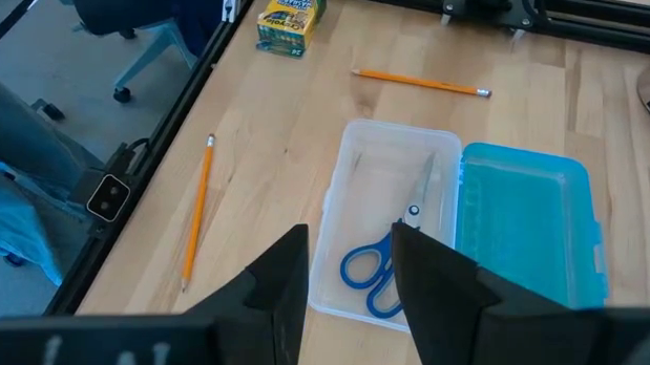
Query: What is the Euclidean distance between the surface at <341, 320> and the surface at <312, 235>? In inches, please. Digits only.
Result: 3.6
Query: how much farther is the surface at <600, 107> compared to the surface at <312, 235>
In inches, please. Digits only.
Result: 2.8
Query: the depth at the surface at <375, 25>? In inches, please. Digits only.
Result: 20.3
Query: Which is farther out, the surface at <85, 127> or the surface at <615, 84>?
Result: surface at <85, 127>
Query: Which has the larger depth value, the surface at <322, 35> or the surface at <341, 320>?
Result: surface at <322, 35>
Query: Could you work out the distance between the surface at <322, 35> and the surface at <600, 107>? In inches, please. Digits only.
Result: 15.2
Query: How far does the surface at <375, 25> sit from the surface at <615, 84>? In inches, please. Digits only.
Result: 13.2
